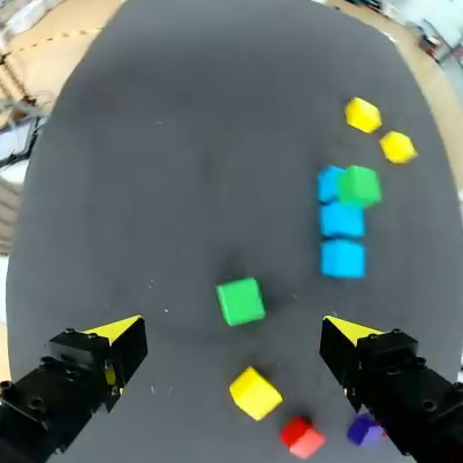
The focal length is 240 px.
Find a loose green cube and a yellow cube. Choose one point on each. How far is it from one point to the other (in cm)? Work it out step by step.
Loose green cube: pixel (238, 301), depth ≈ 18.1 cm
Yellow cube: pixel (255, 391), depth ≈ 16.7 cm
Offset across the image ≈ 7.6 cm
Depth offset = 18.1 − 16.7 = 1.4 cm
Straight-line distance = √(offset across the image² + depth offset²) = √(7.6² + 1.4²) = 7.7 cm
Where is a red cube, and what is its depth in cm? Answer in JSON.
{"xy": [302, 434], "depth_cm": 16.9}
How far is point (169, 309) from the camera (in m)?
0.20
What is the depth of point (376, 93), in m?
0.31
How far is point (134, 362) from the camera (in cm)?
8.9
